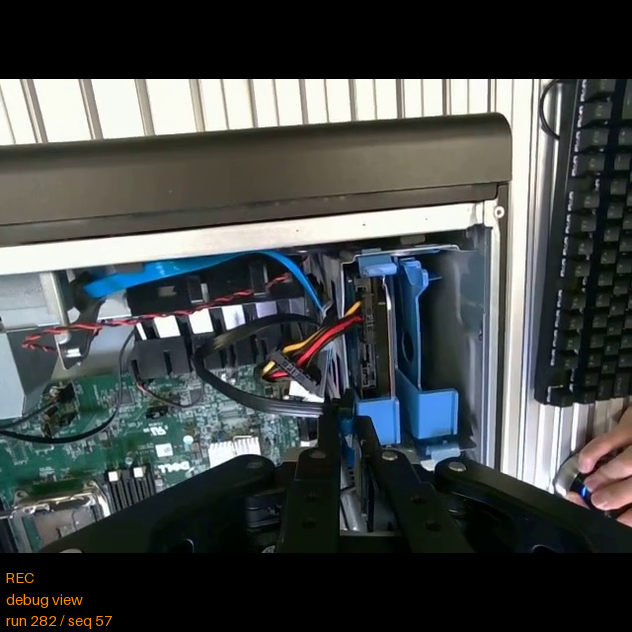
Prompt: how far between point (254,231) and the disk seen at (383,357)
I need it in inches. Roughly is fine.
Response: It's about 4in.

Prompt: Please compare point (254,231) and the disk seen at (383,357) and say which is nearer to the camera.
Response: That would be point (254,231).

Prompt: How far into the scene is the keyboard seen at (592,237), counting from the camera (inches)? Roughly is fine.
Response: Depth: 13in.

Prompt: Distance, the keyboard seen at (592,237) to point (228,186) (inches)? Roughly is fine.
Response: Just about 13in.

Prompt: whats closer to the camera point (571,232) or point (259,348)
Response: It looks like point (259,348) is nearer.

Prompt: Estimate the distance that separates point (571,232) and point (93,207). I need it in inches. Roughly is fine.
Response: 14in

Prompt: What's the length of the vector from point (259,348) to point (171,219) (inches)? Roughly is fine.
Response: approx 5in

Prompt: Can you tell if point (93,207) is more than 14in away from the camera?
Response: nope

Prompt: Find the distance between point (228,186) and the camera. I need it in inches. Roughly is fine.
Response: 6in, roughly.

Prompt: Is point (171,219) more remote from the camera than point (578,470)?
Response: nope

